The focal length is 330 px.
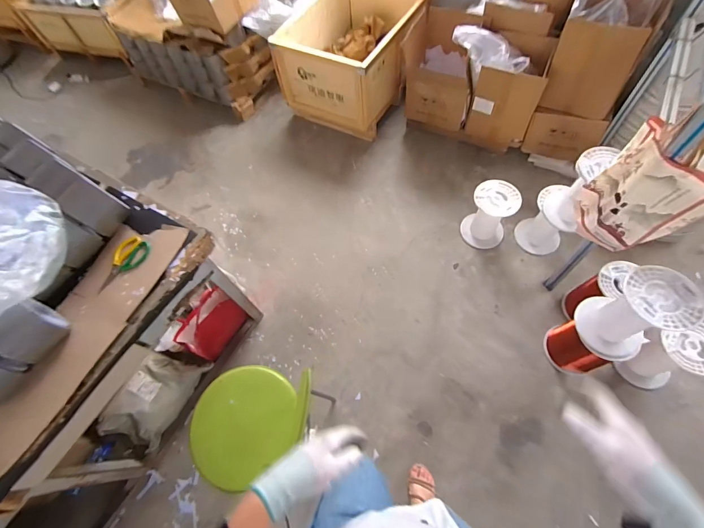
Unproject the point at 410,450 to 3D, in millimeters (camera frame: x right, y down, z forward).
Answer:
(242, 769, 1362)

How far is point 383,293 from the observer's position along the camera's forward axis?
1.73m

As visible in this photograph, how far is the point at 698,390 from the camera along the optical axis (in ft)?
4.69

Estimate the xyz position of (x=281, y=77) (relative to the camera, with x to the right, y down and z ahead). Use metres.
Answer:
(-0.452, -1.186, 2.099)

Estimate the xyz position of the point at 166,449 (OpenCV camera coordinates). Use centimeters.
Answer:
(-80.4, 80.2, 142.8)

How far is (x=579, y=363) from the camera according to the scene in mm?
1363

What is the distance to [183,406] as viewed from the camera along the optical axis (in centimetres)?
146.4

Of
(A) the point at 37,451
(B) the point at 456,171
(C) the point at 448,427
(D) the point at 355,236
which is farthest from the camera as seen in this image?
(B) the point at 456,171

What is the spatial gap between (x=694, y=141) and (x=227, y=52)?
2.27 metres

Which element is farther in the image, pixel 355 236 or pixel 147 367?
pixel 355 236

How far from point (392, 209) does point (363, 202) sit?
0.18 metres

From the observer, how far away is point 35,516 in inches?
55.97

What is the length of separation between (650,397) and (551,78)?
1626 mm

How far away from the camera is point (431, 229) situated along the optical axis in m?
1.88

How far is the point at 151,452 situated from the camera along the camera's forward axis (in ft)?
4.59

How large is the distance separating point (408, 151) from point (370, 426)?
1.68 metres

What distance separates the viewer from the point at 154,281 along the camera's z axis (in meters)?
0.95

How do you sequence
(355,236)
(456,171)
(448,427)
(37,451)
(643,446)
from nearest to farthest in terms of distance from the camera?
1. (643,446)
2. (37,451)
3. (448,427)
4. (355,236)
5. (456,171)

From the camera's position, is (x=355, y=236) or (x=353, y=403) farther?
(x=355, y=236)

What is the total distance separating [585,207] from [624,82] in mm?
896

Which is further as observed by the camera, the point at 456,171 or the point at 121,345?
the point at 456,171

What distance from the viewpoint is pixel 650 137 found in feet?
3.17

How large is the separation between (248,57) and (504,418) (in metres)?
2.54
